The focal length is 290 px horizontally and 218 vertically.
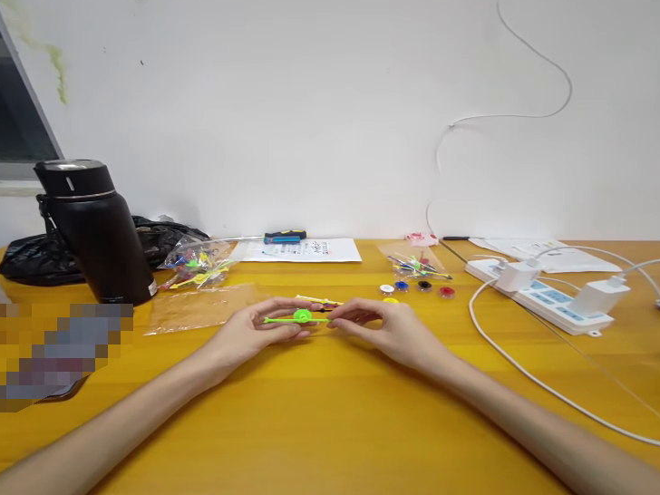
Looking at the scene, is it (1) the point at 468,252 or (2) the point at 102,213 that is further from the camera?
(1) the point at 468,252

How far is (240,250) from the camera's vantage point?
24.42 inches

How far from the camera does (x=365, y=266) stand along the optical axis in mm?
603

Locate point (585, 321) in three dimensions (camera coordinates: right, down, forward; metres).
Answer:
(0.362, 0.138, 0.441)

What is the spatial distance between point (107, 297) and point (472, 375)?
477mm

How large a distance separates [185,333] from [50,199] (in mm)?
273

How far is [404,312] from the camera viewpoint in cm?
33.8

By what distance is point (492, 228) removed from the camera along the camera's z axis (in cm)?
75.3

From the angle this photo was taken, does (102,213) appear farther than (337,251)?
No

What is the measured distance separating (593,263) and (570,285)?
19.4cm

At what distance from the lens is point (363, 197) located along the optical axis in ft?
2.228

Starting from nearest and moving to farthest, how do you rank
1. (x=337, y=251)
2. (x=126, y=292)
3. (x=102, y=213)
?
(x=102, y=213), (x=126, y=292), (x=337, y=251)

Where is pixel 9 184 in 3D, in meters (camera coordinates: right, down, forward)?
(-0.747, -0.196, 0.610)

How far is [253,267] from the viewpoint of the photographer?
0.566 m

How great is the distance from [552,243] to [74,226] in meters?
0.972

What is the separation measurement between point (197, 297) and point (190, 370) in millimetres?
204

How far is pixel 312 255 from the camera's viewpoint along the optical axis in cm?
62.5

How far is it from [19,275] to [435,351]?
65.2 centimetres

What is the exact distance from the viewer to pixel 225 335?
31.0cm

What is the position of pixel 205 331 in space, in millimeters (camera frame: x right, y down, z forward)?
(-170, 151, 386)

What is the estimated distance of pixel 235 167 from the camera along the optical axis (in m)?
0.616

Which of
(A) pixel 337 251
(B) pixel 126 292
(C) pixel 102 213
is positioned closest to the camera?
(C) pixel 102 213
